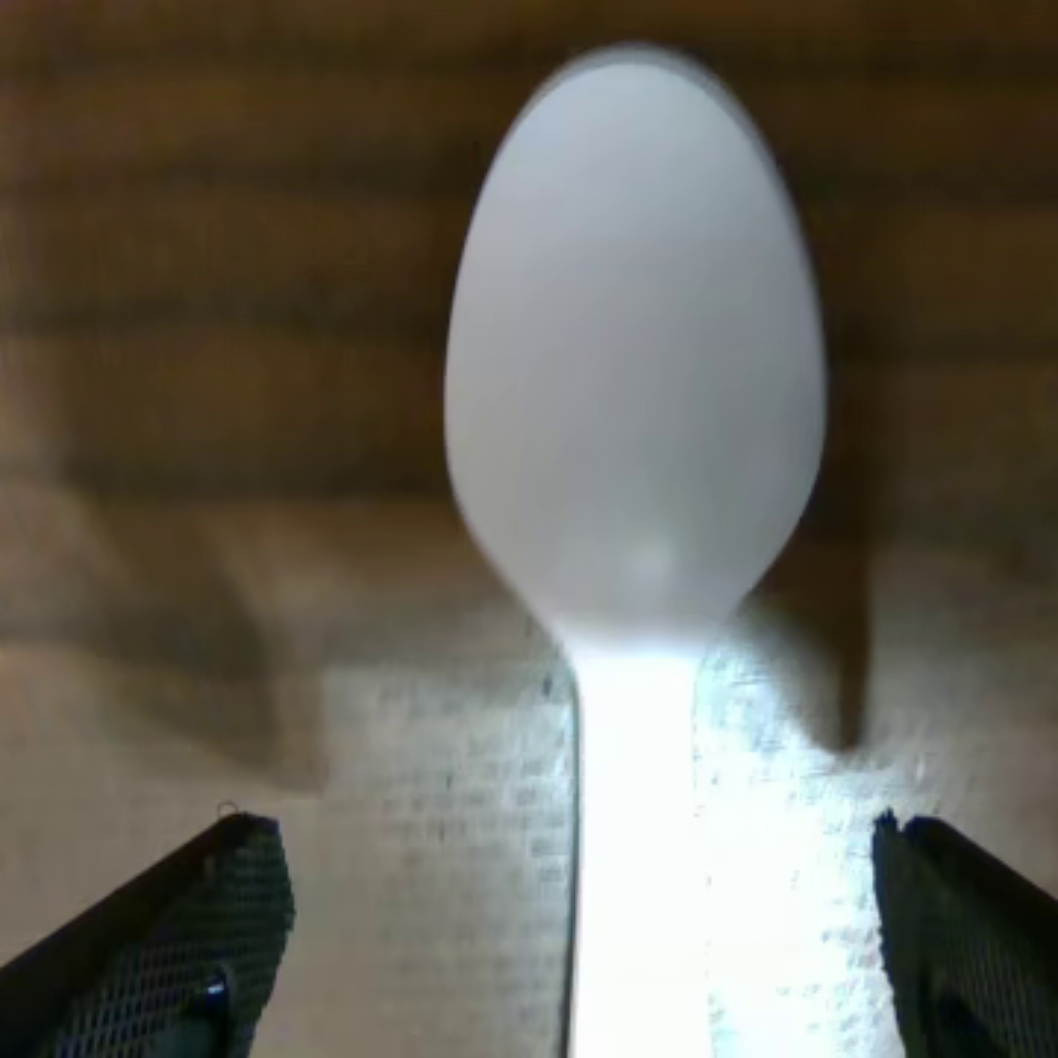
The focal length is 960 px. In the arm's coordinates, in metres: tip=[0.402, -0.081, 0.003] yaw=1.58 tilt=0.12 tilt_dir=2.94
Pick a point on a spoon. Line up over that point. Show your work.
Spoon: at (633, 336)
Spot straight below the gripper: (559, 804)
Gap right in the image: about 0.006 m
Gap up in the image: about 0.053 m
Image right, in the arm's axes = (cos(yaw), sin(yaw)) = (cos(1.58), sin(1.58)) = (-0.009, 1.000)
Image up, in the arm's axes = (-sin(yaw), cos(yaw)) = (-1.000, -0.009)
Move = gap right * image right + gap up * image up = 0.006 * (-0.009, 1.000) + 0.053 * (-1.000, -0.009) = (-0.053, 0.006) m
New position = tip + move = (0.402, -0.081) + (-0.053, 0.006) = (0.349, -0.075) m
Length of the move = sqrt((-0.053)^2 + 0.006^2) = 0.053 m
Already lined up (within 0.02 m)? 0.053 >= 0.02, so no
